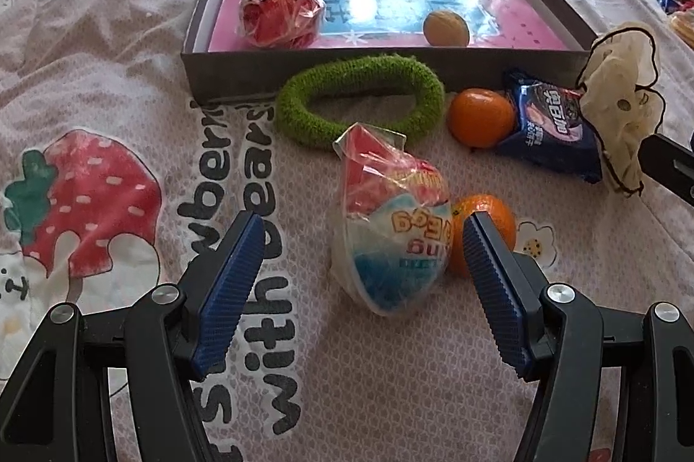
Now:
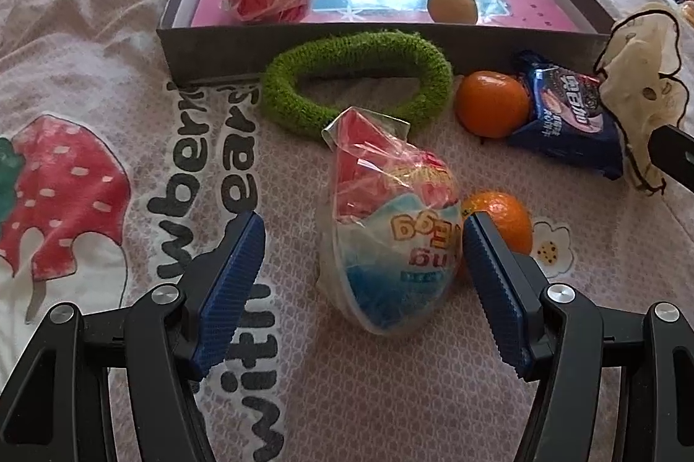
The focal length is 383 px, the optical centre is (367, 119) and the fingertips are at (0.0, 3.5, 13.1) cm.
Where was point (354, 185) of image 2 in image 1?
[360, 188]
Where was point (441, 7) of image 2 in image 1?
[435, 30]
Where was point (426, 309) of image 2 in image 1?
[422, 293]
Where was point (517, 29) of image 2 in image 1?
[504, 49]
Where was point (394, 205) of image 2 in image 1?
[393, 203]
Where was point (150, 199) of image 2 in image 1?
[179, 204]
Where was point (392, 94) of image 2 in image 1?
[392, 111]
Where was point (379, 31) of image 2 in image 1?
[379, 55]
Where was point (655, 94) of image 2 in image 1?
[630, 105]
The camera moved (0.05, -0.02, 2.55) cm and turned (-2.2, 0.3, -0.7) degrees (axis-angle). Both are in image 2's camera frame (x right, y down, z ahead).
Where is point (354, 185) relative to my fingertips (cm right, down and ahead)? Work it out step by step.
Same point in image 1: (360, 188)
Lens distortion: small
Corrected for the turn = (360, 188) rotated by (2.2, -0.3, 0.7) degrees = (357, 173)
Disparity in y = 173 - 185 = -12 px
Pixels from centre = 173 - 119 = 54 px
Depth = (focal length × move down - pixels from centre × move ahead) / disparity = (383 × (-0.02) - 54 × 2.55) / (-12) = (-7.66 - 137.7) / (-12) = -145.36 / (-12) = 12.1 cm
Right of the camera = (x - centre x) × depth / focal length = (354 - 367) × 12.1 / 383 = -0.4 cm
Down from the camera = (y - centre y) × depth / focal length = (185 - 119) × 12.1 / 383 = 2.1 cm
From the fingertips = (right, down, depth) - fingertips = (-0.4, 2.1, 12.1) - (0.0, 3.5, 13.1) = (-0.4, -1.4, -1.0) cm
Between the fingers? maybe
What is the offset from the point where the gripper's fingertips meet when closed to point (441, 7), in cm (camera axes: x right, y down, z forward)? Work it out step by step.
Same point in image 1: (435, 30)
Lens distortion: small
Corrected for the turn = (435, 30) rotated by (2.2, -0.3, 0.7) degrees = (435, 15)
Disparity in y = 15 - 7 = 8 px, too small to triangulate
Depth ≈ 22.7 cm
Right of the camera ≈ 4.5 cm
Down from the camera ≈ -6.9 cm
From the fingertips = (right, down, depth) - fingertips = (4.5, -6.9, 22.7) - (0.0, 3.5, 13.1) = (4.5, -10.4, 9.6) cm
Between the fingers? no
